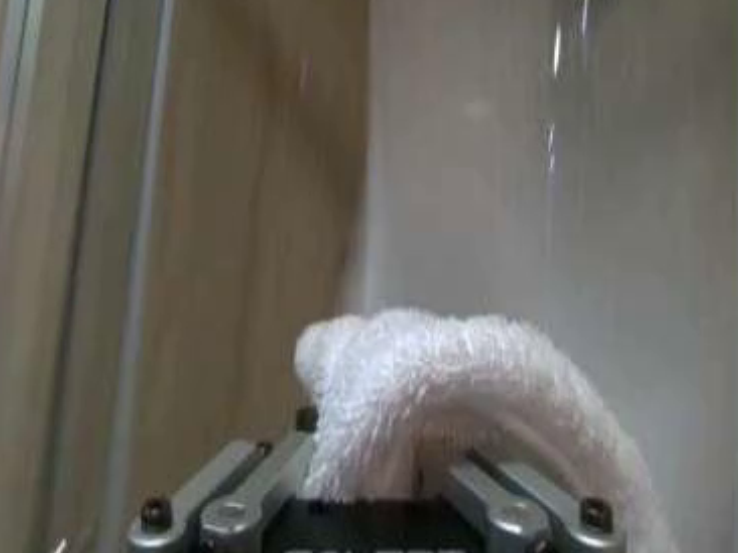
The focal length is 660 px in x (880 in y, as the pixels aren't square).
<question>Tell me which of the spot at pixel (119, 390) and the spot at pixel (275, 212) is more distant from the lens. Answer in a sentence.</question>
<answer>Given the spot at pixel (119, 390) and the spot at pixel (275, 212), the farther one from the lens is the spot at pixel (275, 212).</answer>
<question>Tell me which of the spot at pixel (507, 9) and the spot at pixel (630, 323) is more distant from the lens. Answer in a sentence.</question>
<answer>Given the spot at pixel (507, 9) and the spot at pixel (630, 323), the farther one from the lens is the spot at pixel (507, 9).</answer>
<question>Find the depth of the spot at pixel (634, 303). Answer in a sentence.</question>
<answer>The camera's distance to the spot at pixel (634, 303) comes out to 1.066 m.</answer>
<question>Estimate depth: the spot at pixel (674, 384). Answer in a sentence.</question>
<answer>The distance between the lens and the spot at pixel (674, 384) is 1.007 m.</answer>
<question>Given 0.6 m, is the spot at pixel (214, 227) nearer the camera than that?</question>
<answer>no</answer>
